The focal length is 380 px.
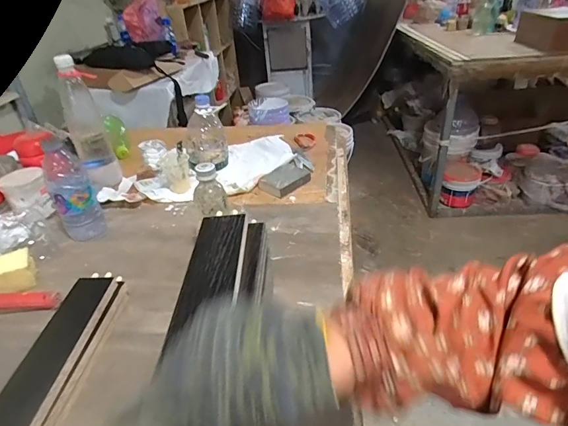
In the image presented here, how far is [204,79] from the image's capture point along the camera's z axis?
6.648 feet

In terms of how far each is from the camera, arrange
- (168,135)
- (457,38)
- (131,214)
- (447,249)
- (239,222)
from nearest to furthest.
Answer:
(239,222), (131,214), (168,135), (447,249), (457,38)

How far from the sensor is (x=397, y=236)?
200.9cm

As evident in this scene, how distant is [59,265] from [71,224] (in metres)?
0.082

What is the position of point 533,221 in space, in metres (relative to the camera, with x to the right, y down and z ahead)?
(1.227, 0.044, 1.869)

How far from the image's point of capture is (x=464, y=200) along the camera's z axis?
2.103m

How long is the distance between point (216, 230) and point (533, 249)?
180.6cm

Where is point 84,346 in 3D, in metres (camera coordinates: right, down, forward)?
(-0.242, 0.163, 0.462)

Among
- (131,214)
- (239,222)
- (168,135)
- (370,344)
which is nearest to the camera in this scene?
(370,344)

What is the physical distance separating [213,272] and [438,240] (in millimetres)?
1725

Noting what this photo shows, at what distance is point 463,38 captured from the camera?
2051 millimetres

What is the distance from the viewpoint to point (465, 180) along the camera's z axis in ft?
6.670

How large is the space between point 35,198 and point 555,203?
2264mm

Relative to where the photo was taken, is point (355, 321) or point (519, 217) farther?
point (519, 217)

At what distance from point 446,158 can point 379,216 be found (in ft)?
1.539

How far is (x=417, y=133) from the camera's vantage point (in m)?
2.748

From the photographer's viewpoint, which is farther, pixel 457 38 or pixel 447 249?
pixel 457 38

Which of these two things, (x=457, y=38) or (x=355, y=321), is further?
(x=457, y=38)

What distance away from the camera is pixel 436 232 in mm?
1939

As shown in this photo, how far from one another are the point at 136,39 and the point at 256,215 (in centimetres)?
141.9

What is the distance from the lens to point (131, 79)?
4.945 ft

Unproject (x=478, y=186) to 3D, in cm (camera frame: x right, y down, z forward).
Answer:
(106.3, -14.3, 207.6)

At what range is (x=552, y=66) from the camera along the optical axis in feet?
5.411
